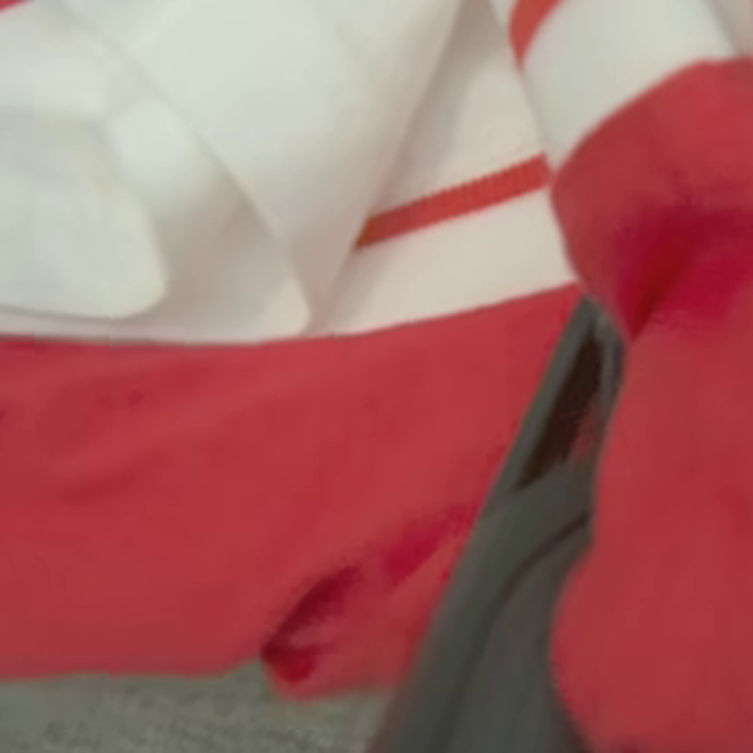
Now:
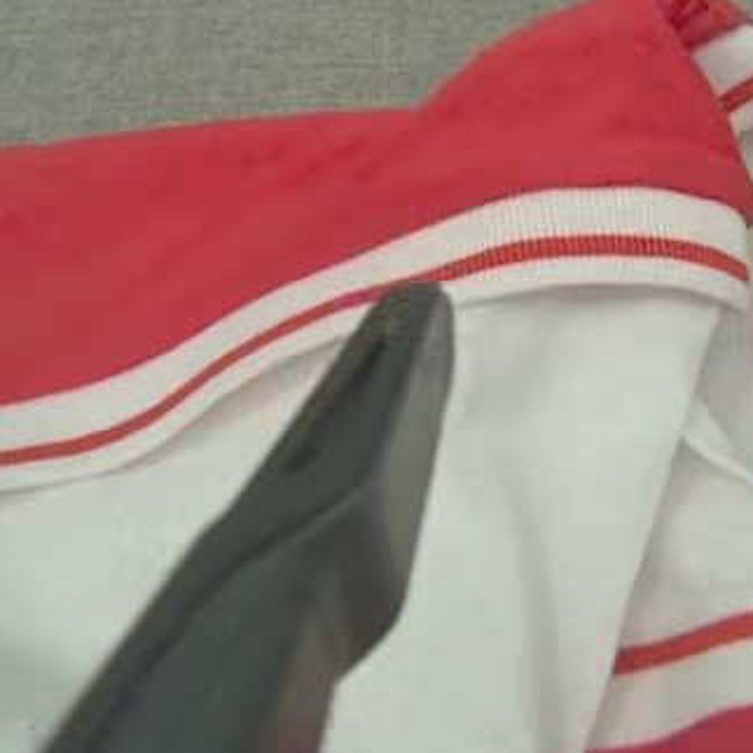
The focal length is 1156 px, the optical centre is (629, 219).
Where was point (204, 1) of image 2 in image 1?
hidden
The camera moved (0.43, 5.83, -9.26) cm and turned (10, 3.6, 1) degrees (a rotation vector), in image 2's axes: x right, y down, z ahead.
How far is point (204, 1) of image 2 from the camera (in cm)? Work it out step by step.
Match in image 1: hidden, so can't triangulate
Depth by eye ~ 25.6 cm
